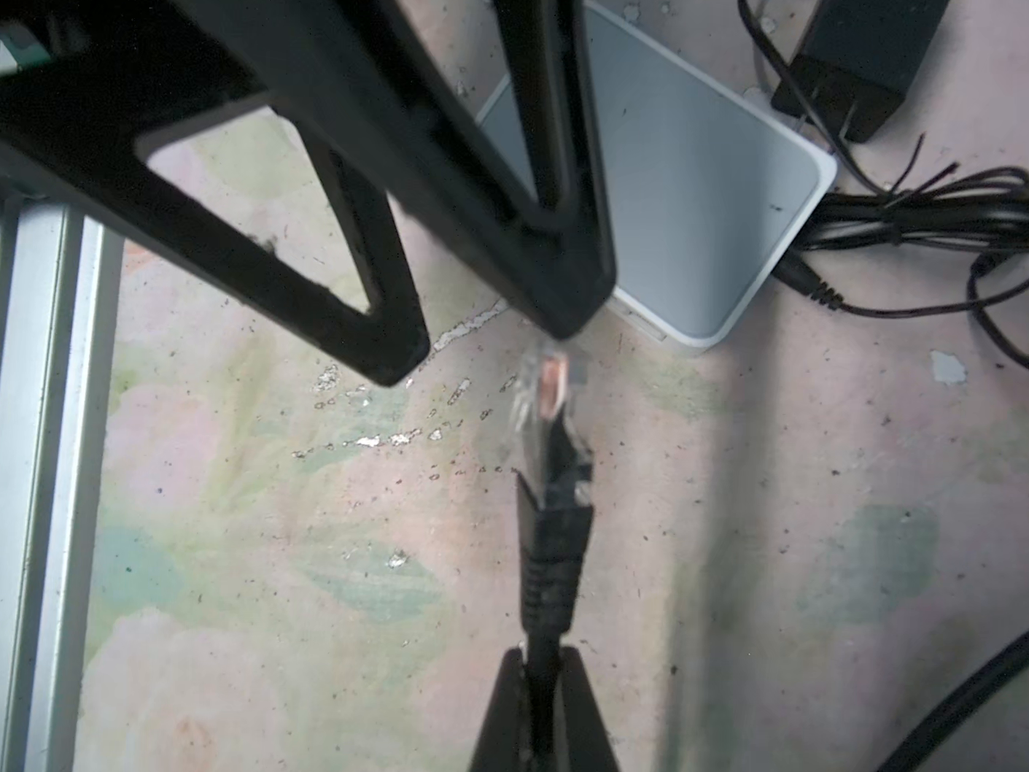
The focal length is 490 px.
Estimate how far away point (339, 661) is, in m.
0.18
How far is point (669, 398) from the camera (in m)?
0.17
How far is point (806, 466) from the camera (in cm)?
16.6
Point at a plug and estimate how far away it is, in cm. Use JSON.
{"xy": [543, 403], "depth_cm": 6.9}
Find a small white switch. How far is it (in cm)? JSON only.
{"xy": [695, 191], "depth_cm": 15.3}
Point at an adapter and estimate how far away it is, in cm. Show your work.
Pixel: (875, 16)
Opposite edges: (819, 1), (927, 50)
Size in the image = √((927 - 819)² + (50 - 1)²) = 119 px
Actual size ≈ 3.4 cm
Distance from the camera = focal length · actual size / size in the image = 490 · 3.4 / 119 = 14.0 cm
